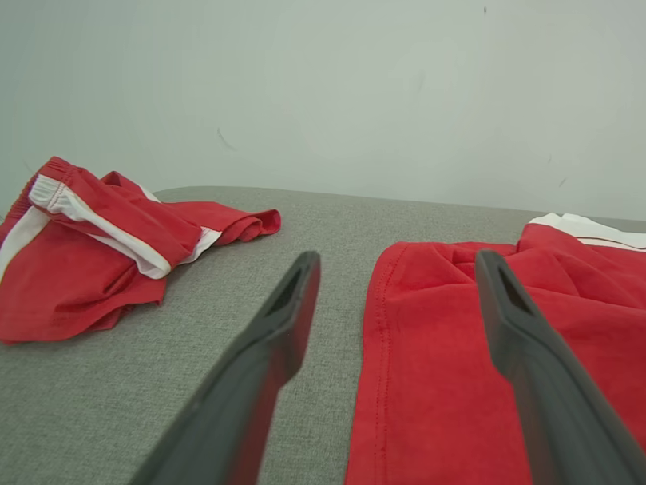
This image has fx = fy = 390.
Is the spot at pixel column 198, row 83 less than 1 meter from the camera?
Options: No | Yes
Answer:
Yes
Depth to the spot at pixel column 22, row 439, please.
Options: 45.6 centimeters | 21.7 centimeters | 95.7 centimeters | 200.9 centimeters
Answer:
21.7 centimeters
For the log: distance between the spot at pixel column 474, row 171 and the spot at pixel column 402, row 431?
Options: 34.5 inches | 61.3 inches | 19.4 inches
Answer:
19.4 inches
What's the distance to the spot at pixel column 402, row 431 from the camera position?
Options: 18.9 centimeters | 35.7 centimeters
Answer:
18.9 centimeters
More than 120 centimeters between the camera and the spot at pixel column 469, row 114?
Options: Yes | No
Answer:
No
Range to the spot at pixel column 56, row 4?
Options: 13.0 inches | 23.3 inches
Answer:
23.3 inches
